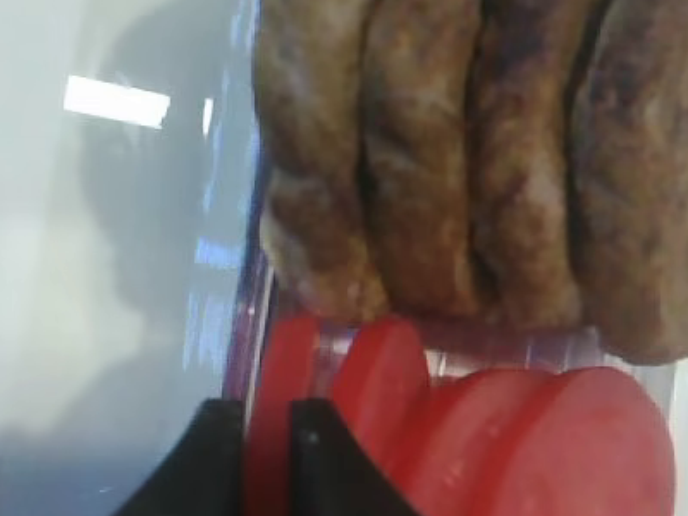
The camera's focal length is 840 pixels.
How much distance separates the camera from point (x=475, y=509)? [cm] Around 17.5 centimetres.
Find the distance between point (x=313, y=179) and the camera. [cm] It's roughly 13.7 centimetres from the lens.
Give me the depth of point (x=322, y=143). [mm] Its depth is about 134 millimetres.
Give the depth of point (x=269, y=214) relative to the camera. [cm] Close to 14.1 centimetres.
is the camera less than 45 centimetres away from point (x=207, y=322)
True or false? True.
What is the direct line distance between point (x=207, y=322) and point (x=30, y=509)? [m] Around 0.057 metres, point to point.
